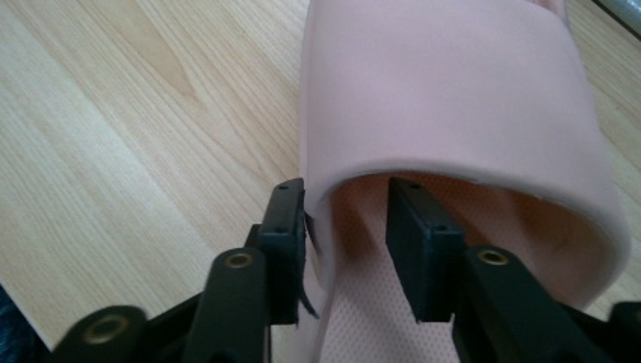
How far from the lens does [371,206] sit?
0.12 metres

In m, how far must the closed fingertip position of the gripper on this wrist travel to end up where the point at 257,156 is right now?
0.06

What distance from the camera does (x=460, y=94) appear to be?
0.06 meters

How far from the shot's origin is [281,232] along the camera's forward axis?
70 mm

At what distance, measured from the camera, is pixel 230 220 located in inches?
5.80

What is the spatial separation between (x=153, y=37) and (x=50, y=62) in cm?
5.2

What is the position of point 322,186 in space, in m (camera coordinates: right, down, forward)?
(0.001, 0.001, 0.067)

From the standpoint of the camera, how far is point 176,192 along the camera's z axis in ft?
0.49

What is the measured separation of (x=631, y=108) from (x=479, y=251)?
139 millimetres

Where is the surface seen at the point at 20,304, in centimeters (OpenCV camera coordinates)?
(-13.4, 5.5, 14.7)

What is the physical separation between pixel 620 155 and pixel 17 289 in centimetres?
27.6

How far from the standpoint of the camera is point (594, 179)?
58mm

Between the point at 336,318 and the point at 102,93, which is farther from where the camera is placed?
the point at 102,93

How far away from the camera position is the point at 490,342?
5.4 centimetres

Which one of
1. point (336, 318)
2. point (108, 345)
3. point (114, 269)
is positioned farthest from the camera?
point (114, 269)

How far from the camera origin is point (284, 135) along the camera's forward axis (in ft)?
0.49

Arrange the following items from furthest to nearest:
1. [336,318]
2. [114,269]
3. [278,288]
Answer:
1. [114,269]
2. [336,318]
3. [278,288]

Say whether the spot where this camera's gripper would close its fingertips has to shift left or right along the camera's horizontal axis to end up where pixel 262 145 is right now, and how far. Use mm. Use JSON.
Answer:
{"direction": "left", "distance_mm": 35}

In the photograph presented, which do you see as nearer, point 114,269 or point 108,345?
point 108,345

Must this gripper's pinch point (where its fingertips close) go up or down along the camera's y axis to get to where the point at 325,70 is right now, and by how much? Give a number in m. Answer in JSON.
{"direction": "up", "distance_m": 0.033}

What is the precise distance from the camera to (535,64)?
6.9 cm

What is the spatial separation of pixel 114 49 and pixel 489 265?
0.18 meters

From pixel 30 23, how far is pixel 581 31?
0.873 ft

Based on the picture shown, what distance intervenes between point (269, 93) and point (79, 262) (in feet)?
0.38

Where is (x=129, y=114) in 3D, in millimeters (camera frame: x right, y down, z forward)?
(-91, -32, 156)

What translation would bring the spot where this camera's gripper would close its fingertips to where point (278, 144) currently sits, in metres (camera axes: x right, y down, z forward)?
(-0.028, -0.023, 0.038)

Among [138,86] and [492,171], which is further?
[138,86]
